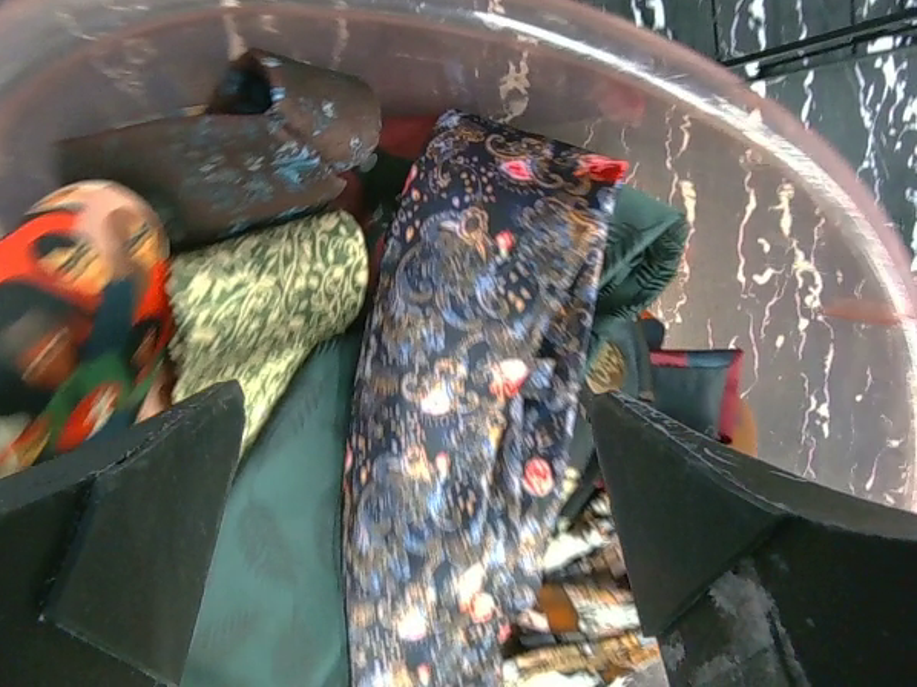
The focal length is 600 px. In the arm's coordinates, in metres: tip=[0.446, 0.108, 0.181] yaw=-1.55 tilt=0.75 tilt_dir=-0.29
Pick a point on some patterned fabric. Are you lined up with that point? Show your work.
Patterned fabric: pixel (52, 327)
Going straight down, the gripper lands at: (380, 360)
Gap right in the picture ≈ -0.080 m
Gap up in the picture ≈ 0.022 m
Picture right, in the arm's axes = (cos(yaw), sin(yaw)) = (cos(-1.55), sin(-1.55)) = (0.021, -1.000)
Picture up, in the arm's axes = (-sin(yaw), cos(yaw)) = (1.000, 0.021)
Move = gap right × picture right + gap up × picture up = -0.080 × (0.021, -1.000) + 0.022 × (1.000, 0.021) = (0.020, 0.080) m
Goal = tip + move = (0.446, 0.108) + (0.020, 0.080) = (0.466, 0.188) m
Distance to move = √(0.020² + 0.080²) = 0.082 m
Lined up (within 0.02 m)? 0.082 ≥ 0.02, so no
